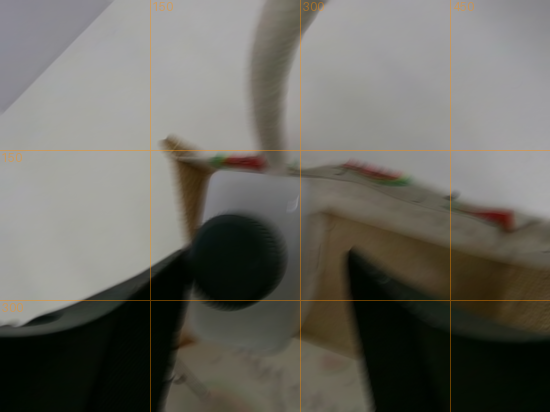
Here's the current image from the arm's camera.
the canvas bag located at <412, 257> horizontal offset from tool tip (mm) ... 117 to the right
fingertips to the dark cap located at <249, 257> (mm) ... 27
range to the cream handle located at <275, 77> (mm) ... 86
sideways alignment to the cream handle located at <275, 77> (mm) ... 4 to the right
